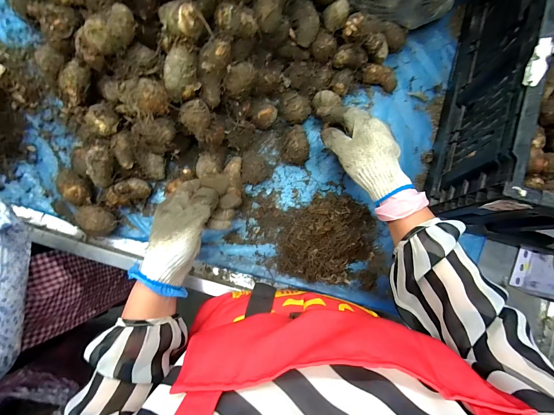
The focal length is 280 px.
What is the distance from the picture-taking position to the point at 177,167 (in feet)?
1.563

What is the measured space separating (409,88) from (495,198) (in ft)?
0.983

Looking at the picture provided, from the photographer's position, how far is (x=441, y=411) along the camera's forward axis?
6.61 inches

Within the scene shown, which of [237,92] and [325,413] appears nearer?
[325,413]

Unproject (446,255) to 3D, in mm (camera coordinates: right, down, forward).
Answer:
(187, 53, 298)

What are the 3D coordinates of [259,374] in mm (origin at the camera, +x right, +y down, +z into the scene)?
(-13, 120, 196)

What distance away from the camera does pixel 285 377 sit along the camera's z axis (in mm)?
195

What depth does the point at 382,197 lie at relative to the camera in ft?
1.101

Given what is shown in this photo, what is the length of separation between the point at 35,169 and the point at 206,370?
468 mm

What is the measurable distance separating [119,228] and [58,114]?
215 mm

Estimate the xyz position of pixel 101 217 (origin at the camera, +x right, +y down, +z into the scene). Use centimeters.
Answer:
(-26.2, 1.6, 42.3)

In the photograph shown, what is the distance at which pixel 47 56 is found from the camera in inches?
16.05

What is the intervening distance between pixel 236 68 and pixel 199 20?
0.069 meters

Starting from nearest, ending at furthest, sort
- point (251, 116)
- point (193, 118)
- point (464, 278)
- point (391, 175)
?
1. point (464, 278)
2. point (391, 175)
3. point (193, 118)
4. point (251, 116)

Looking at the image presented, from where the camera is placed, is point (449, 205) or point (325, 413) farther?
point (449, 205)

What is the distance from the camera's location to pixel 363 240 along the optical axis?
0.453 m

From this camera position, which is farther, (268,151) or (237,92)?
(268,151)

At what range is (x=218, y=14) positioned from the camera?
1.162 feet

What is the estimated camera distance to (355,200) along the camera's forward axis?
472 mm

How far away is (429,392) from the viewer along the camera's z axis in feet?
0.589

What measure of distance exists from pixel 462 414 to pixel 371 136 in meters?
0.279

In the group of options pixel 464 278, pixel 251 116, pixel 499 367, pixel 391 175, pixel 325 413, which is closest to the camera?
pixel 325 413
